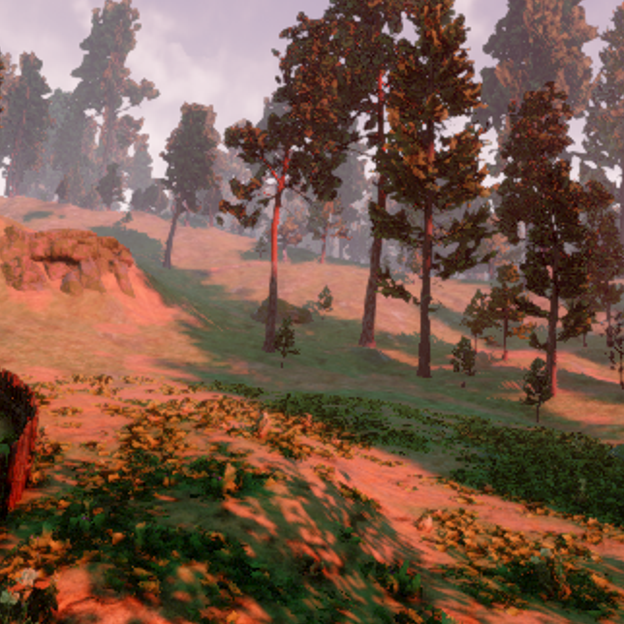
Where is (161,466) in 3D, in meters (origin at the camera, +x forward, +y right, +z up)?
(14.21, -3.34, -3.26)

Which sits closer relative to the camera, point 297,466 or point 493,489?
point 297,466

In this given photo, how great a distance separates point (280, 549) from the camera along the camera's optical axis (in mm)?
10889

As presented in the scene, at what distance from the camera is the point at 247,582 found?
32.2 ft

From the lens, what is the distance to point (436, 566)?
13032 mm

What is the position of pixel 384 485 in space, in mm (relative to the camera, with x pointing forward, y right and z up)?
(18363, 1958, -4626)

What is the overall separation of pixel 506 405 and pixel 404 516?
28.5 metres

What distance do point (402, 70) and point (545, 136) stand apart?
1280cm

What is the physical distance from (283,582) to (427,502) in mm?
8317

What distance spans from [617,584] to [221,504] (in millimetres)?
7855

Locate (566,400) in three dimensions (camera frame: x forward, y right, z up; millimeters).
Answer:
(44029, 16969, -5489)

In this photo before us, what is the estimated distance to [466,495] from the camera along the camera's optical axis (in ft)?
63.8

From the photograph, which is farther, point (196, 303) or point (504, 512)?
point (196, 303)

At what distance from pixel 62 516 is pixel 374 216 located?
40532 millimetres

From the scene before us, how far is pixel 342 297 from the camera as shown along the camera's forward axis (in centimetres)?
7898

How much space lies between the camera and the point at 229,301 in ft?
244

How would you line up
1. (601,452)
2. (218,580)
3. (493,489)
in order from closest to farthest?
(218,580), (493,489), (601,452)

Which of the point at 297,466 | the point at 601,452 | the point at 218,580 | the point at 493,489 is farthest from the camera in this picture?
the point at 601,452

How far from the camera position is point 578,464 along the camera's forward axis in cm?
2611

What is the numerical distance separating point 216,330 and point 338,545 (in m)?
46.8

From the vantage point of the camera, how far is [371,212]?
1909 inches

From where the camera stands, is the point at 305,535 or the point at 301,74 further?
the point at 301,74

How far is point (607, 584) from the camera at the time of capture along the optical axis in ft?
43.7
